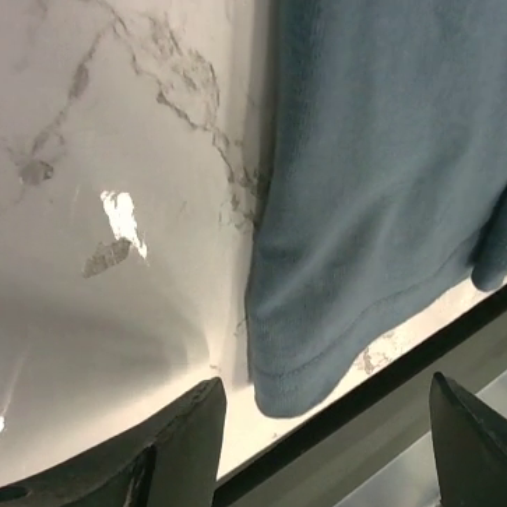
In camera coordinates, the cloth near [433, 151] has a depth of 14.9 cm.
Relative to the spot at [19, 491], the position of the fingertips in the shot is higher.
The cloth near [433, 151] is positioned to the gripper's right.
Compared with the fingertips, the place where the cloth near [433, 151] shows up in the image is higher.
